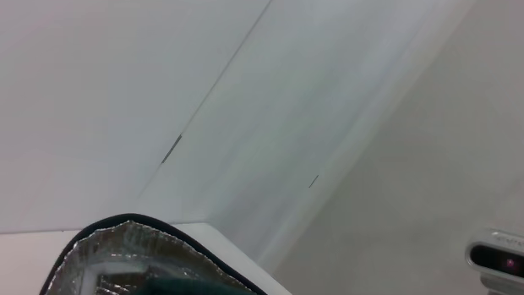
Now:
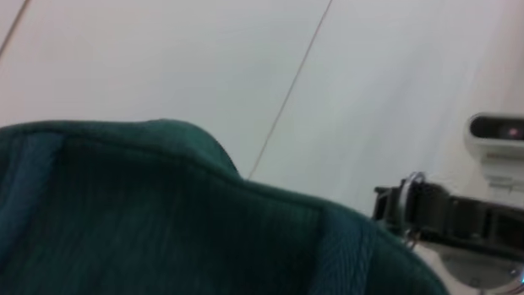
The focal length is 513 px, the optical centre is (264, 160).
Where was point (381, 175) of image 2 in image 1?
[342, 82]
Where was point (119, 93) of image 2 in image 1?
[68, 2]
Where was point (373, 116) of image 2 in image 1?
[353, 23]
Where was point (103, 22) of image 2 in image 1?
out of view
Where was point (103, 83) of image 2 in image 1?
out of view
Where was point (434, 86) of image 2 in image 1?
out of view
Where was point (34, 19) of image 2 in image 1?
out of view
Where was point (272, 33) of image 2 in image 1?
out of view
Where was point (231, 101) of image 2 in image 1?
[205, 9]
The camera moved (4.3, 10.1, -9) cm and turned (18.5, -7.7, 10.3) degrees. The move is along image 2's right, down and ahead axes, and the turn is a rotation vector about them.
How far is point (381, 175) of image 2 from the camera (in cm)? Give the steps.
Match in image 1: (342, 82)
Lens distortion: small
Corrected for the turn = (342, 82) rotated by (-18.5, 7.7, -10.3) degrees = (414, 229)
Disparity in y = 229 − 175 = 54 px
Pixels from centre = 229 − 160 = 69 px
Depth = (focal length × move down − pixels from centre × move ahead) ÷ disparity = (513 × 10.1 − 69 × (-9)) ÷ 54 = (5181.3 − (-621)) ÷ 54 = 5802.3 ÷ 54 = 107.5 cm
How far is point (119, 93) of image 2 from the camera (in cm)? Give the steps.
Match in image 1: (68, 2)
Lens distortion: small
Corrected for the turn = (68, 2) rotated by (-18.5, 7.7, -10.3) degrees = (140, 203)
Disparity in y = 203 − 93 = 110 px
Pixels from centre = 203 − 160 = 43 px
Depth = (focal length × move down − pixels from centre × move ahead) ÷ disparity = (513 × 10.1 − 43 × (-9)) ÷ 110 = (5181.3 − (-387)) ÷ 110 = 5568.3 ÷ 110 = 50.6 cm
